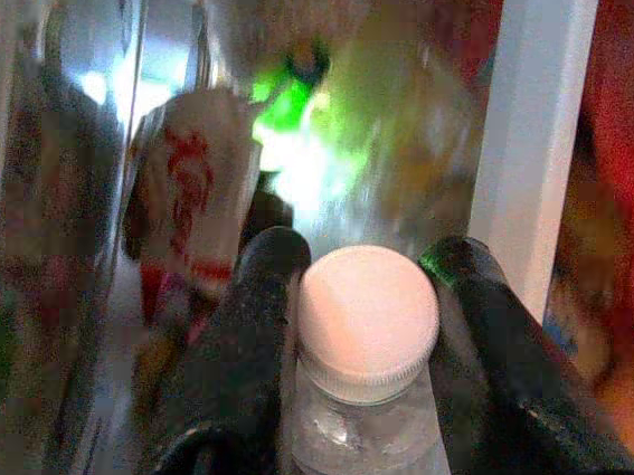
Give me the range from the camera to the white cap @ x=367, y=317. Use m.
0.082
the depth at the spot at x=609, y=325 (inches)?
10.3
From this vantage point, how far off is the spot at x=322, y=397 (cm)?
9.5
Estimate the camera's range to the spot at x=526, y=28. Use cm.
13.9
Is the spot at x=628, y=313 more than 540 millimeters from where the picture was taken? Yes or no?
No.
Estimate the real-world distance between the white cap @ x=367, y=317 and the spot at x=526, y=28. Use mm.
113
